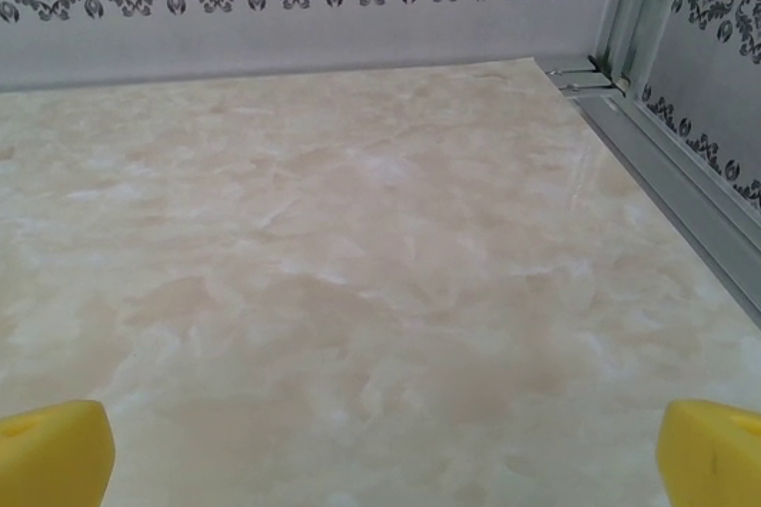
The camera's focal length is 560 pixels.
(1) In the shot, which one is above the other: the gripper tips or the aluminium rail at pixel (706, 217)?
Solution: the aluminium rail at pixel (706, 217)
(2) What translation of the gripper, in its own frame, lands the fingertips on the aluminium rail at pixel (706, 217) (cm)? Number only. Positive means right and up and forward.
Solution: [19.6, -7.6, 23.5]
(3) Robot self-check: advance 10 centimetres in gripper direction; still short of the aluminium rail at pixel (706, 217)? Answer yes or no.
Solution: yes
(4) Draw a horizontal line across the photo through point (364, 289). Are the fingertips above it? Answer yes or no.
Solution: no
